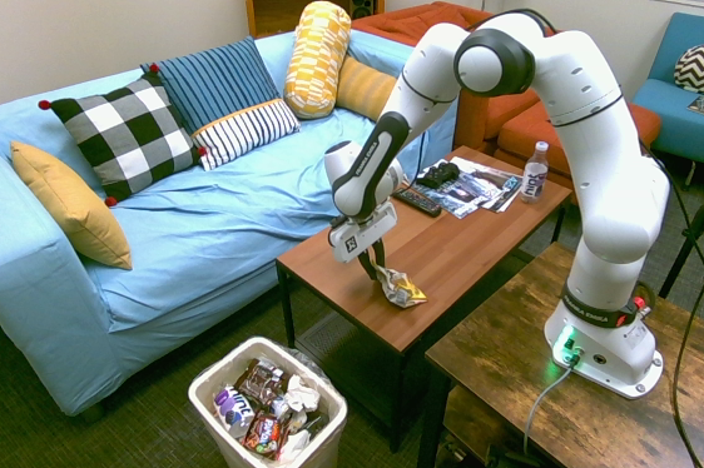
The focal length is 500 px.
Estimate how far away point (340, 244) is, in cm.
111.7
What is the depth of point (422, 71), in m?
0.858
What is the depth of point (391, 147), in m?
0.913
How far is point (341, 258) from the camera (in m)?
1.128
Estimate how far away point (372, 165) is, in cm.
94.5
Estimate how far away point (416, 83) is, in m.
0.873
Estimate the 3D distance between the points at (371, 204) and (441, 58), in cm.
31.4
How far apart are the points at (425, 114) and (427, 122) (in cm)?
1.9
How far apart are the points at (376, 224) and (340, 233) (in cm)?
11.4
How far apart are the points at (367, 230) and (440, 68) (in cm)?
46.4
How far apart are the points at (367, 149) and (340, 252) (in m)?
0.289
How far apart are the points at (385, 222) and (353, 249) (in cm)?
11.7
